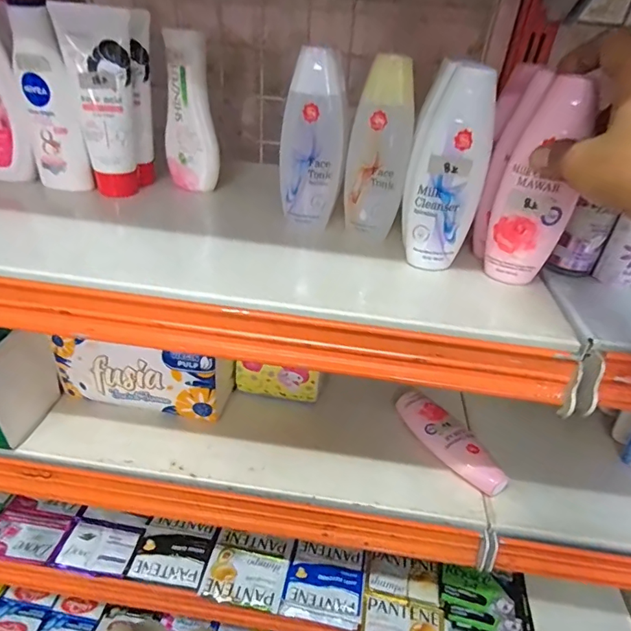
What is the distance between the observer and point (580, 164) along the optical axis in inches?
9.96

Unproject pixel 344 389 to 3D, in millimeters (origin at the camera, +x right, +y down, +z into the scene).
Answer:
(35, 91, 545)

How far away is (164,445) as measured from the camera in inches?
17.52

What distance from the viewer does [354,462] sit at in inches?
17.38

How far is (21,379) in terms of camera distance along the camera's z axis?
0.434 metres

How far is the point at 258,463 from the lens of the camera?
1.417 feet

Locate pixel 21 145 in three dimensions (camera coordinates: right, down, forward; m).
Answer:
(-0.280, -0.159, 0.449)

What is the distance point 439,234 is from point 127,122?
0.985ft

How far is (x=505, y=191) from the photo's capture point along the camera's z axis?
34.1 cm

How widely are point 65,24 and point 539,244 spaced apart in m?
0.415

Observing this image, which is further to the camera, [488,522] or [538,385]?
[488,522]

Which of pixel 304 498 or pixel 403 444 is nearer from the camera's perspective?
pixel 304 498

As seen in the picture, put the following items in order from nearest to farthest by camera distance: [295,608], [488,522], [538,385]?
1. [538,385]
2. [488,522]
3. [295,608]

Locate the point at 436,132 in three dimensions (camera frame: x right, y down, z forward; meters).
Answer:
(0.082, -0.122, 0.325)

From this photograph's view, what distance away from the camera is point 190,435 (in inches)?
18.26

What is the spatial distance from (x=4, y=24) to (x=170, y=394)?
1.112ft

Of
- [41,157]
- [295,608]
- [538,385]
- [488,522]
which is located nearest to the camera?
[538,385]

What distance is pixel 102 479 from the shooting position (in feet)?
1.379

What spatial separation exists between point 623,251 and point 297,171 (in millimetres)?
260

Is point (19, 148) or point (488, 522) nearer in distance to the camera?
point (488, 522)

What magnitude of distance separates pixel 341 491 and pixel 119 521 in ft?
1.157

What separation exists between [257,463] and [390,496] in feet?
0.431

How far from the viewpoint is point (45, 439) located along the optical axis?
44.3 centimetres
